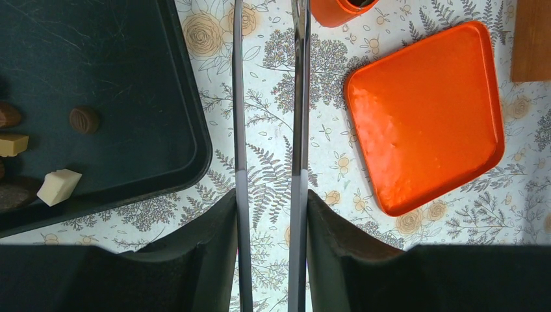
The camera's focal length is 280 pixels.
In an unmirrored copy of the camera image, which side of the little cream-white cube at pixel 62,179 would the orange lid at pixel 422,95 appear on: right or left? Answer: right
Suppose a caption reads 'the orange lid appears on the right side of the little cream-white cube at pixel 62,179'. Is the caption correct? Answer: yes
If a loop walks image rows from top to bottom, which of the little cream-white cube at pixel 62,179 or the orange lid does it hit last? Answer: the little cream-white cube
